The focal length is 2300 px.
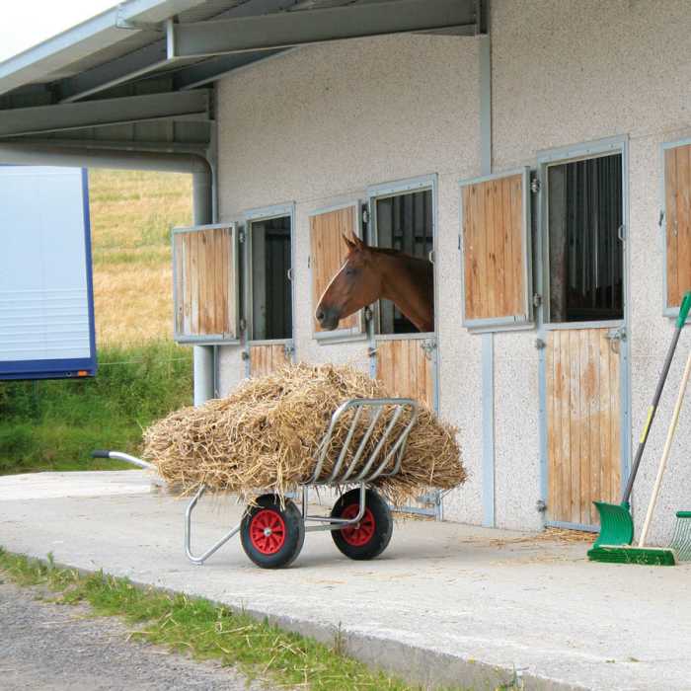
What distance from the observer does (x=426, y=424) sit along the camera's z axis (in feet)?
38.8

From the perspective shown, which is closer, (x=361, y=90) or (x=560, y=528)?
(x=560, y=528)

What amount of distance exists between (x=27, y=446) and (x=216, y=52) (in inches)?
742

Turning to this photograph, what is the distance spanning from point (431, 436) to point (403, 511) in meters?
4.09

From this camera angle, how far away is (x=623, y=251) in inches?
530

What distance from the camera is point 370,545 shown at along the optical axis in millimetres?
11992

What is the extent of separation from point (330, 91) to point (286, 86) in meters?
1.06

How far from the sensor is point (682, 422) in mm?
12057

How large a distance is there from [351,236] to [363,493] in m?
5.03

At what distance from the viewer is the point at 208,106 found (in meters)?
20.1

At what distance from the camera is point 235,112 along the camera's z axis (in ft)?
64.0

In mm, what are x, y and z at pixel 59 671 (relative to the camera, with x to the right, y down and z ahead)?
(-1044, 1191, 8387)

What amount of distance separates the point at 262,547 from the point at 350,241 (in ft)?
14.6

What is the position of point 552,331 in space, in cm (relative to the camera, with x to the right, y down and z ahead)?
(122, -8, 1360)

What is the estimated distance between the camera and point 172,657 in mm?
8683

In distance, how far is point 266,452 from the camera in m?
10.9

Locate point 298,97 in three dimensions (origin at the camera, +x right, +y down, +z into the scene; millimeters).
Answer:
(-367, -1944, 17984)

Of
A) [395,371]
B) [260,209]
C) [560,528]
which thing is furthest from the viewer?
[260,209]

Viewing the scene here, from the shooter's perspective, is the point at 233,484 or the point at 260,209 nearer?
the point at 233,484

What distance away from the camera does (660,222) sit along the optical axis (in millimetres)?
12196

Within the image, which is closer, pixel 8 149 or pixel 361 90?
pixel 361 90

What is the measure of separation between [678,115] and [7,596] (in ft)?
14.0

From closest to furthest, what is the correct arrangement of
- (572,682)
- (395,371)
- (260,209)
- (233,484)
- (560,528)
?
(572,682) < (233,484) < (560,528) < (395,371) < (260,209)
